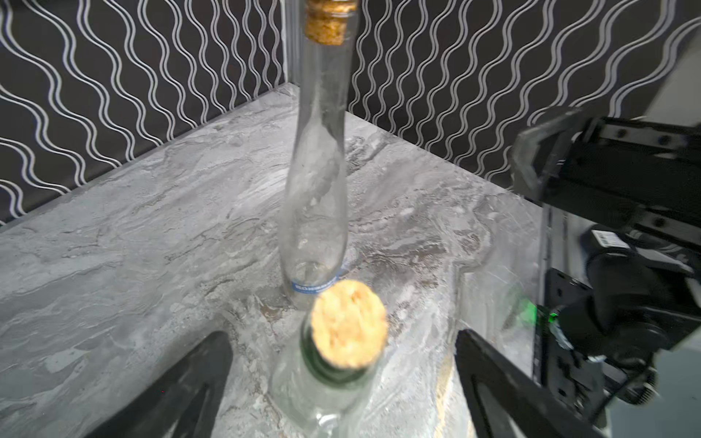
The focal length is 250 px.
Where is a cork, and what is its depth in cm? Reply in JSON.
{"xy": [334, 17], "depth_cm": 11.4}
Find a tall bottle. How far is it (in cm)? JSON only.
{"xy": [312, 224], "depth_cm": 21.2}
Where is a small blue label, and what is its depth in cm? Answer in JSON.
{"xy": [305, 289], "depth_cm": 27.6}
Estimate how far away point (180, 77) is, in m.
0.501
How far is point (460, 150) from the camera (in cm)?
61.1
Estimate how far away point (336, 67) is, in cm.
13.1
